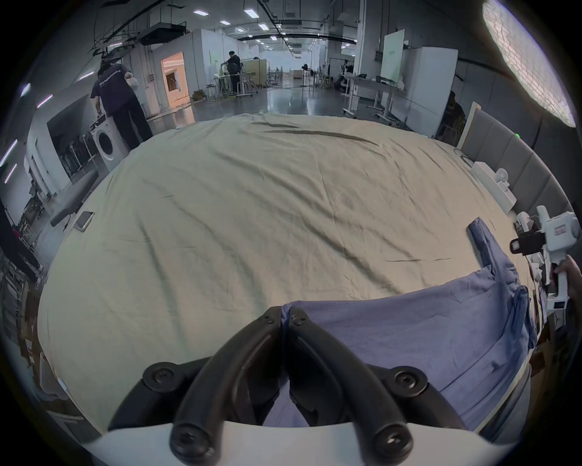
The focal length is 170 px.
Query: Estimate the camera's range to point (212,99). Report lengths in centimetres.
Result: 399.6 cm
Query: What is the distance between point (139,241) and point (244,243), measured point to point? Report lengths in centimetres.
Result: 20.9 cm
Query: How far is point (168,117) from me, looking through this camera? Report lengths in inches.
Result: 131.3 in
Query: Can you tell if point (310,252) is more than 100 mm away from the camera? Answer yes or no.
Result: yes
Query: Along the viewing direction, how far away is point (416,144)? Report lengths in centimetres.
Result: 55.8 cm
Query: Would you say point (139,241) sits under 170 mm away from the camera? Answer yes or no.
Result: no
